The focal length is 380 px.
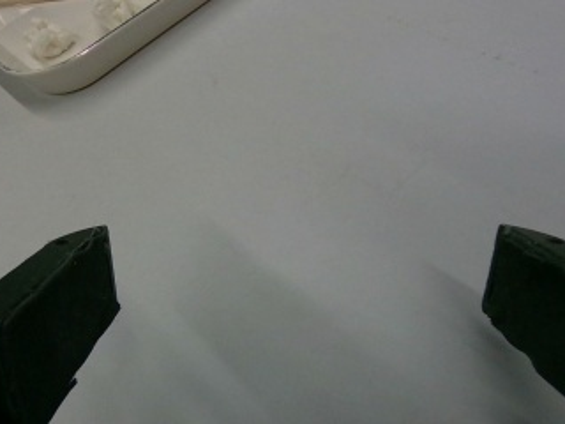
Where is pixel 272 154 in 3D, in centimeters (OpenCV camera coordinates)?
(-0.4, -2.1, 14.3)

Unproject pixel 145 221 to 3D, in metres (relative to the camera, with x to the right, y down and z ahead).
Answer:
(-0.049, 0.003, 0.134)

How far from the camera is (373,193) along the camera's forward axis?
129 millimetres

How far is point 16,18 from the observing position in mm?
226

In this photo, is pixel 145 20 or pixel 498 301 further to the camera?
pixel 145 20

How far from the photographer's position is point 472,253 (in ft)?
0.373

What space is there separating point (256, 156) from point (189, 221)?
3.5cm

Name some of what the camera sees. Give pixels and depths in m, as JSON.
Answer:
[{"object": "small square white tray", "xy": [110, 60], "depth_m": 0.180}]

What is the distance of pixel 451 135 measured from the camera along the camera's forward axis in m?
0.138

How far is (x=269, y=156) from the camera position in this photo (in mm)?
143

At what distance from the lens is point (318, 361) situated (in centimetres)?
10.2

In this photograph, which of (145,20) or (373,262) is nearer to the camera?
(373,262)

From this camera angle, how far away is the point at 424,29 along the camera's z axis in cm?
17.1

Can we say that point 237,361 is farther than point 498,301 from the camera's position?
Yes

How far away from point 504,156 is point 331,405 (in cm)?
9.7

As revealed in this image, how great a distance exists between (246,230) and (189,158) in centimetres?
4.2

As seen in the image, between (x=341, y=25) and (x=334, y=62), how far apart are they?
0.027 metres

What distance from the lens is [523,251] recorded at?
76mm
